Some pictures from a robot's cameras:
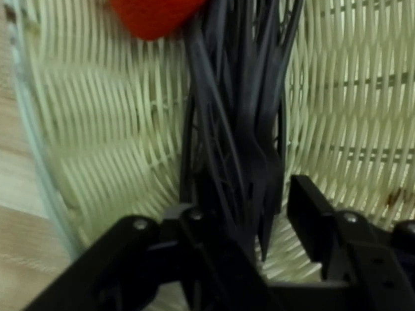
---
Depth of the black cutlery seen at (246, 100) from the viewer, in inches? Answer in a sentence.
Its depth is about 6.6 in.
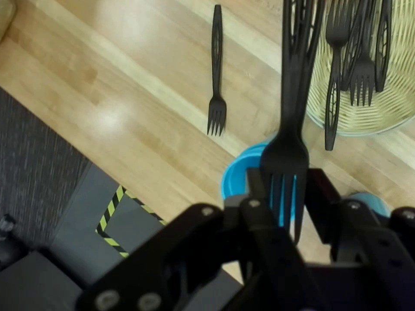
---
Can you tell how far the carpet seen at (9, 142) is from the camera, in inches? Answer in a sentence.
It's 89.6 in away.
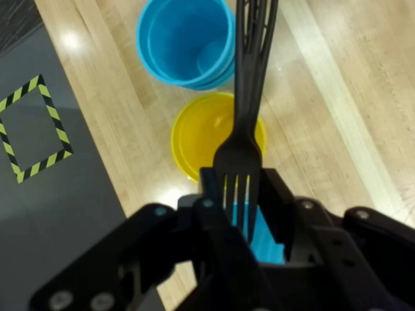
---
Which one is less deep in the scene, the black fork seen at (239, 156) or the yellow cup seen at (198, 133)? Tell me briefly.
Going with the black fork.
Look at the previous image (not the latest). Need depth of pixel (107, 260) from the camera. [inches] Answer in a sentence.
Its depth is about 87.0 in.
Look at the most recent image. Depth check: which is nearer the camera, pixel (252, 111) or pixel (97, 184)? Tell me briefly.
Pixel (252, 111), by the look of it.
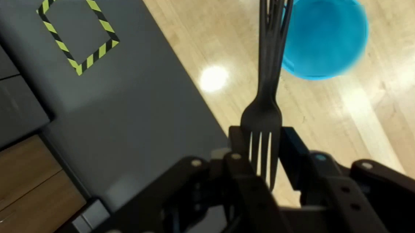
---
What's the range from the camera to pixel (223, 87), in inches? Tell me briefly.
Roughly 15.9 in.
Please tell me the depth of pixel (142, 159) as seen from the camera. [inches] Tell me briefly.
76.0 in, roughly.
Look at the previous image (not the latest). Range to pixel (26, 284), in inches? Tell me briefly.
About 74.2 in.
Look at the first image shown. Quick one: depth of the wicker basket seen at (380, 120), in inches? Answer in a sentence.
I'd estimate 6.8 in.
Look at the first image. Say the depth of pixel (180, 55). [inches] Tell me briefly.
Maybe 6.9 in.
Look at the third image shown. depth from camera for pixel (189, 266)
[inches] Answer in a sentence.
Pixel (189, 266) sits about 17.5 in away.
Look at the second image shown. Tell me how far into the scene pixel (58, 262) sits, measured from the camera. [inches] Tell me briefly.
95.5 in from the camera.
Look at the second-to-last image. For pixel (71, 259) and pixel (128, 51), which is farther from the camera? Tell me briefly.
Pixel (71, 259), I'd say.
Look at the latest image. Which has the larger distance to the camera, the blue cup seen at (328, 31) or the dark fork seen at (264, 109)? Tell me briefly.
The blue cup.
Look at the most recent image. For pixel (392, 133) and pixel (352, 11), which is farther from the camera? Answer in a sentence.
Pixel (392, 133) is the farther one.
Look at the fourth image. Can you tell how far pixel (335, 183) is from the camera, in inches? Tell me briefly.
Depth: 3.9 in.
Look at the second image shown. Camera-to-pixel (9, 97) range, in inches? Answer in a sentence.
Its depth is about 84.3 in.
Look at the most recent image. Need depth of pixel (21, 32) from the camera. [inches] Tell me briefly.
75.7 in or so.
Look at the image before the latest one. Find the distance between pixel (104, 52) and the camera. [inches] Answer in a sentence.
I'd say 17.6 in.
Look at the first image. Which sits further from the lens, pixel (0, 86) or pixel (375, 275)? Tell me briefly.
Probably pixel (0, 86).
